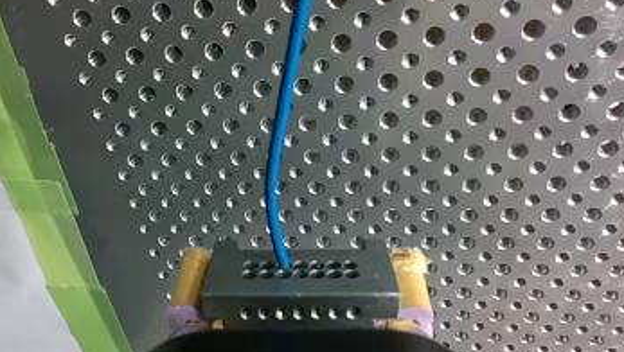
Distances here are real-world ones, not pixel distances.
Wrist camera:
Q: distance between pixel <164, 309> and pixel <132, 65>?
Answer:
18.3 cm.
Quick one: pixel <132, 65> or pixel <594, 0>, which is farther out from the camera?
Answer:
Pixel <132, 65>.
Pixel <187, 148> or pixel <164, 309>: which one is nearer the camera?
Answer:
Pixel <187, 148>.
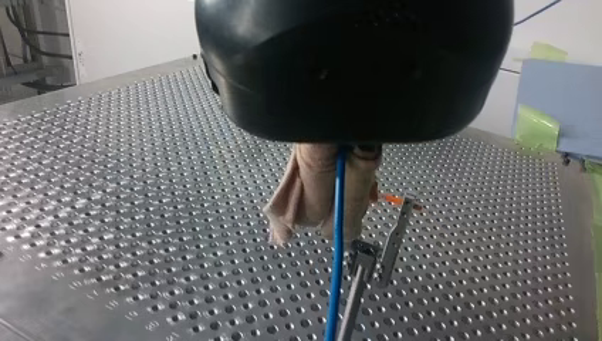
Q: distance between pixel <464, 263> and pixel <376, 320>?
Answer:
14.0 cm.
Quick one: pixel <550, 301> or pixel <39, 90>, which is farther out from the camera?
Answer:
Pixel <39, 90>.
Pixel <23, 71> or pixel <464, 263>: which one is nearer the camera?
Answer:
Pixel <464, 263>.
